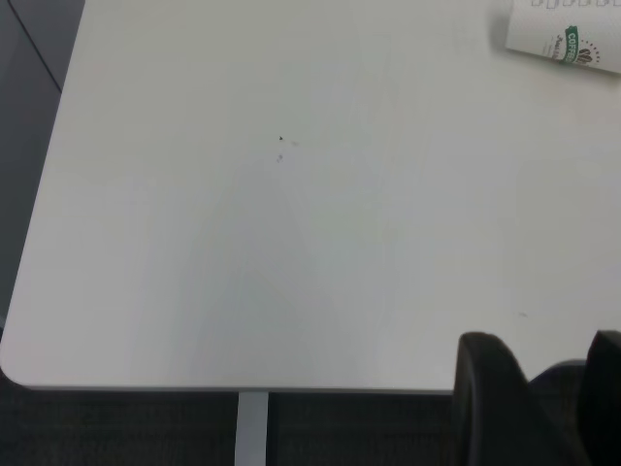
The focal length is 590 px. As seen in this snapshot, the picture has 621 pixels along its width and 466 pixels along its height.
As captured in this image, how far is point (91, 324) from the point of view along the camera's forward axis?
0.494m

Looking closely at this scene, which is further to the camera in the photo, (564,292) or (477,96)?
(477,96)

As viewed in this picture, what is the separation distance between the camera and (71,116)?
58.4 cm

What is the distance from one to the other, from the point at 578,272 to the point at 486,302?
0.275 ft

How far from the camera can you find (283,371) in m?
0.474

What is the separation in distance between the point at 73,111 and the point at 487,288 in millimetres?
425

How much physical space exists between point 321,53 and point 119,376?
1.199 ft

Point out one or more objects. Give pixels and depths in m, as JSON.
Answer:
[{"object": "cup", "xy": [568, 38], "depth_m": 0.559}, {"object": "pale leg", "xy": [252, 427], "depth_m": 1.360}]

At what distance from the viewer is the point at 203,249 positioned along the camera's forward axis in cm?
52.1

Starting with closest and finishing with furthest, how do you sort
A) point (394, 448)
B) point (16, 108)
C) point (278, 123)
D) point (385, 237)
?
point (385, 237)
point (278, 123)
point (16, 108)
point (394, 448)

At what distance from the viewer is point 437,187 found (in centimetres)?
54.2

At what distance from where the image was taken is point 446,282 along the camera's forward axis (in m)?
0.502

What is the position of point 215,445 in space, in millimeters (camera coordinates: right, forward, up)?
(-230, 1358, -466)

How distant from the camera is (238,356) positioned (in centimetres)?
48.0

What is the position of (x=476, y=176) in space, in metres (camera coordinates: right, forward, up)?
(0.146, 0.546, 0.059)

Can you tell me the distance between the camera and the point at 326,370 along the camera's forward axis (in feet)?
1.554

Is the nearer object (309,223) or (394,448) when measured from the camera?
(309,223)

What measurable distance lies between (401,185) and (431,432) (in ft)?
3.201
